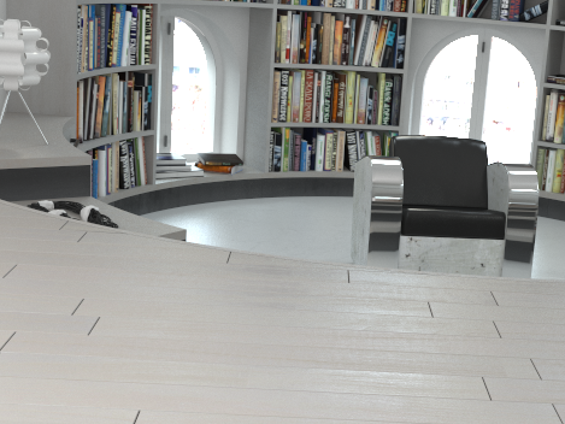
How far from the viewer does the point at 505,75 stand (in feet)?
103

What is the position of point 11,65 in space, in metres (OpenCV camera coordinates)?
(-1.11, -0.60, 4.52)

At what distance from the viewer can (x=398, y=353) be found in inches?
94.3

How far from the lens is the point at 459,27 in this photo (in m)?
7.46

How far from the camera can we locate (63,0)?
18.0 feet

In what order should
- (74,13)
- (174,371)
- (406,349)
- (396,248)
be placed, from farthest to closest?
(74,13), (396,248), (406,349), (174,371)

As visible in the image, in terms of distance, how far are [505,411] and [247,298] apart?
0.86 metres

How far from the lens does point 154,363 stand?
2.27 m

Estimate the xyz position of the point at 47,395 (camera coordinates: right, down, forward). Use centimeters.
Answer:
(-44, 35, 209)

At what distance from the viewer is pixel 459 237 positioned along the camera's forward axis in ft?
16.8

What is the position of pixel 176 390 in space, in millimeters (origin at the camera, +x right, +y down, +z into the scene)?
(-207, 353, 2133)

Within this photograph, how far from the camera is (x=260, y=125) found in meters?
7.20

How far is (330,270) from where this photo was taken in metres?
3.04

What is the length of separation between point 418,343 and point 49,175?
95.4 inches

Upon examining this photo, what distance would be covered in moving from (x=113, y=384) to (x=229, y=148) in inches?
212

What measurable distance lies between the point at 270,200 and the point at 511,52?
25.7 meters

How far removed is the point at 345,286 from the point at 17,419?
113 cm

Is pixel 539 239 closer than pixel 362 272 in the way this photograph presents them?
No

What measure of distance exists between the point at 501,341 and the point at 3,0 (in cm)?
376

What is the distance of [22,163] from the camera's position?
4.41 metres

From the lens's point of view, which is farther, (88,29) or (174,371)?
(88,29)

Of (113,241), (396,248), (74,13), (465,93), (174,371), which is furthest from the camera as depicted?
(465,93)

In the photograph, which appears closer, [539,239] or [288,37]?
[539,239]
